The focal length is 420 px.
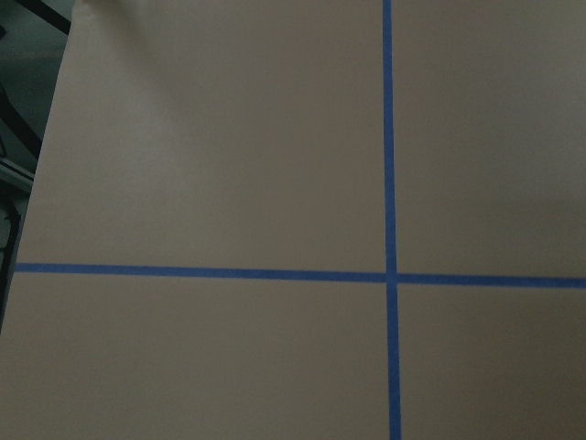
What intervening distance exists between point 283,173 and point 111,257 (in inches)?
7.95

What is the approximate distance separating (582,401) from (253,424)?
28.4 centimetres

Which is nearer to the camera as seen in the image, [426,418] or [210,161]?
[426,418]

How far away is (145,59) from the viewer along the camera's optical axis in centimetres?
51.7

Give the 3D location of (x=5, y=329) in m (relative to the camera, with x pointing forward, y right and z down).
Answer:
(0.440, -0.300, 0.112)

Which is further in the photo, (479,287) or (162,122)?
(162,122)

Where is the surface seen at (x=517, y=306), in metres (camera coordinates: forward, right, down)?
(0.383, 0.203, 0.077)

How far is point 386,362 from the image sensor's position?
38.4 centimetres

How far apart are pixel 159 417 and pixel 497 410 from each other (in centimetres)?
30.3

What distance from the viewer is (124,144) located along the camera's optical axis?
48.6 cm

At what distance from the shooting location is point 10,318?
1.454 ft

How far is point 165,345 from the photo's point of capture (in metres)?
0.416

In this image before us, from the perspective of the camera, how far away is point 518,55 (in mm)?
452

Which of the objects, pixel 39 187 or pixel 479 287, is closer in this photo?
pixel 479 287

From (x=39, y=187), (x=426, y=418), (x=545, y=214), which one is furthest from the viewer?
(x=39, y=187)

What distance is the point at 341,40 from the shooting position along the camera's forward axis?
48.7cm

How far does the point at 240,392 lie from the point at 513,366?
24.5cm

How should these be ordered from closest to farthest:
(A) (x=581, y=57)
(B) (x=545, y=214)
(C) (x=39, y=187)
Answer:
(B) (x=545, y=214) → (A) (x=581, y=57) → (C) (x=39, y=187)

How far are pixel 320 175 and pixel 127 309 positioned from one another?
24.0 cm

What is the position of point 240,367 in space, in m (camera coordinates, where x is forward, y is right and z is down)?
(0.401, -0.050, 0.137)

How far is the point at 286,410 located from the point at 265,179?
0.744 ft

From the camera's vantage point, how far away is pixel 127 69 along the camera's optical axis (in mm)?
515

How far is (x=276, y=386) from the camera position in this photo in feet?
1.285
